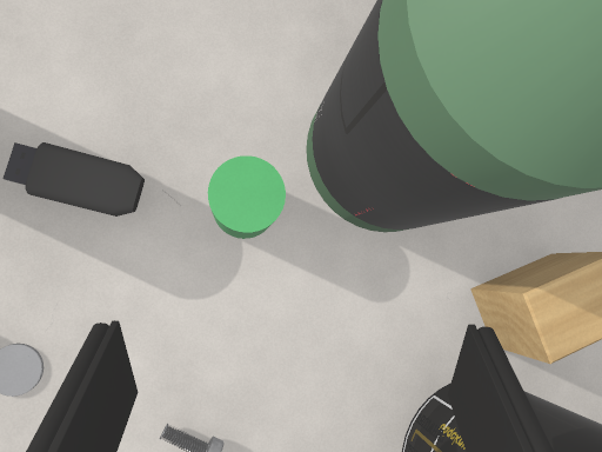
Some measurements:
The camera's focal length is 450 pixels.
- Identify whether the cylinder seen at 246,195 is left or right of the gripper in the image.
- Measured against the claw, the cylinder seen at 246,195 lies left.
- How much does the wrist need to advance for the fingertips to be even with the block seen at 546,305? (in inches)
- Moving straight along its axis, the tool tip reaches the level of the block seen at 546,305 after 2.2 in.
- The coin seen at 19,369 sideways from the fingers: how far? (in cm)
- Measured sideways from the fingers, the position of the coin seen at 19,369 is 10.1 cm to the left.
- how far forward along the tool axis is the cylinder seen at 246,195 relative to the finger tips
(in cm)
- Moving straight along its axis, the tool tip reaches the level of the cylinder seen at 246,195 after 6.7 cm.
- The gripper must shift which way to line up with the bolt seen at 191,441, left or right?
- The bolt seen at 191,441 is positioned to the gripper's left.
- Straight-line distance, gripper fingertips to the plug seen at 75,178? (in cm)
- The straight-line distance between the gripper tips and the plug seen at 75,178 is 11.7 cm.
